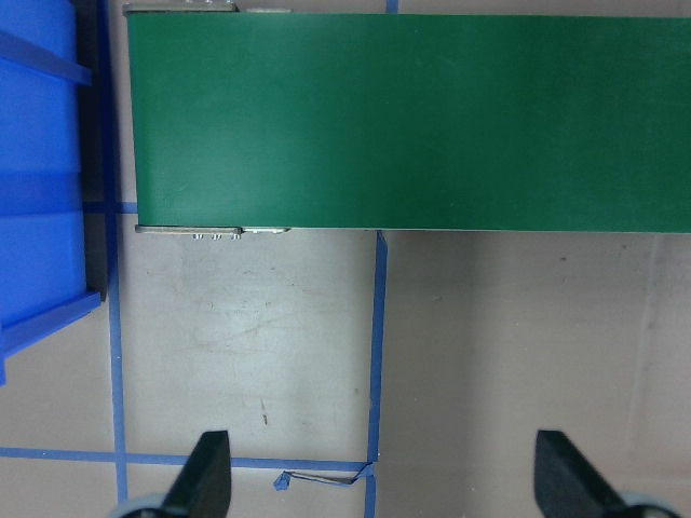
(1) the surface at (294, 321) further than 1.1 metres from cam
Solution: no
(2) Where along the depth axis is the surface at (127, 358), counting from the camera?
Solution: 0.464 metres from the camera.
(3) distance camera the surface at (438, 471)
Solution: 0.477 metres from the camera.
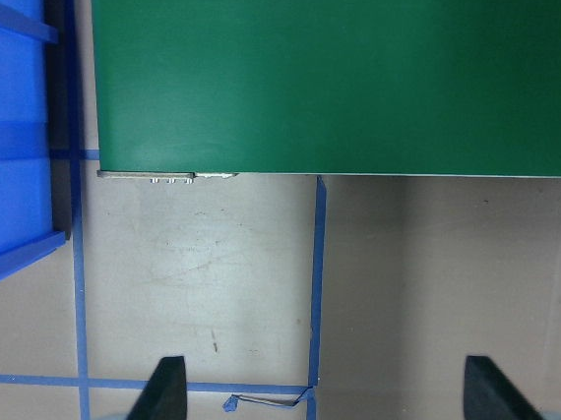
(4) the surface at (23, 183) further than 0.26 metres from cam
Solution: yes
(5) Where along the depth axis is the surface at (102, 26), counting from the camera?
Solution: 0.359 metres from the camera.
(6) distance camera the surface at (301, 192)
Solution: 0.446 metres from the camera.
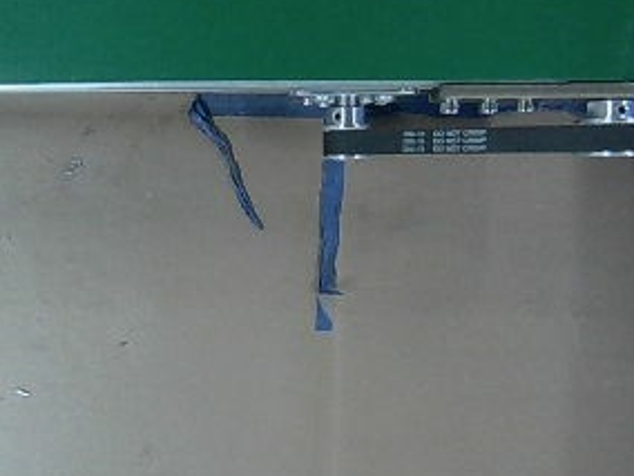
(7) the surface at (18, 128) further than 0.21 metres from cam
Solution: yes
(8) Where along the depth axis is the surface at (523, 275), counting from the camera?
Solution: 0.482 metres from the camera.
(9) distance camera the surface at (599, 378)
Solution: 0.487 metres from the camera.
